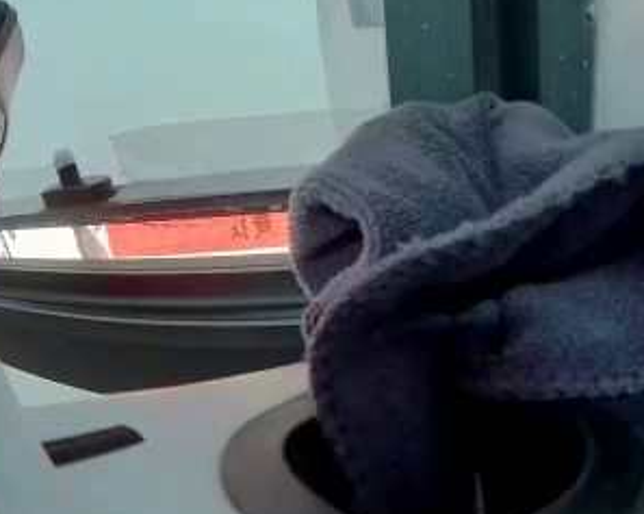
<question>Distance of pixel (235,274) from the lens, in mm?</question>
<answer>317 mm.</answer>
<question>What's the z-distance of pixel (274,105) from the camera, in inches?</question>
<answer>12.1 in.</answer>
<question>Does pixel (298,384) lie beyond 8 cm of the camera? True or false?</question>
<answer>True.</answer>
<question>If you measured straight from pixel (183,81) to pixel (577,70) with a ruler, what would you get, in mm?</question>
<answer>351 mm.</answer>
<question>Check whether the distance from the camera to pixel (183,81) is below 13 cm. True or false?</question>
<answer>False.</answer>
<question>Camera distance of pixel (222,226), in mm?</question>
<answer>357 mm.</answer>
